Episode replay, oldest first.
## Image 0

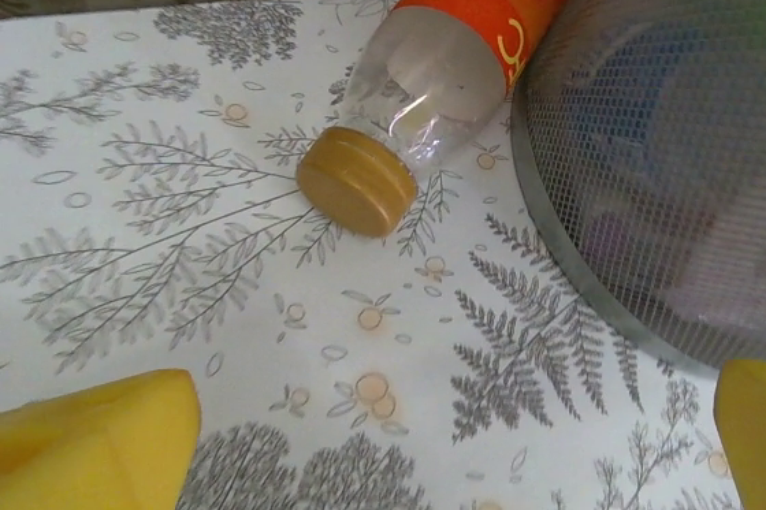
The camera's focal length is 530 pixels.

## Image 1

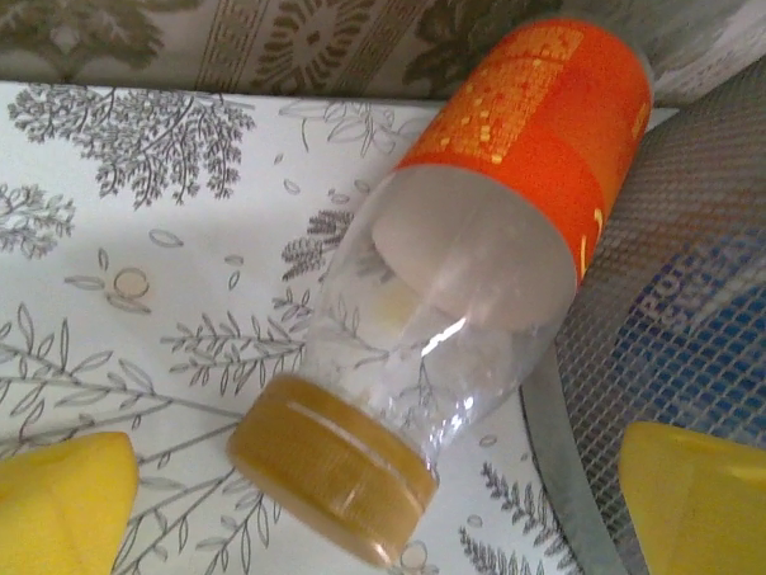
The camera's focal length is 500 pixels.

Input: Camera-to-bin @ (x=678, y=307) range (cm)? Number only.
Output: 12.2
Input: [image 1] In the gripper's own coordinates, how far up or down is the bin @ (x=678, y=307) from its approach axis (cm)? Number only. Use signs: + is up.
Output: 1.0
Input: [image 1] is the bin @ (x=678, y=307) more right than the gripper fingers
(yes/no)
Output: Yes.
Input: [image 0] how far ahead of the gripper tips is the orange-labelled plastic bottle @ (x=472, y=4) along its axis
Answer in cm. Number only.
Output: 13.7
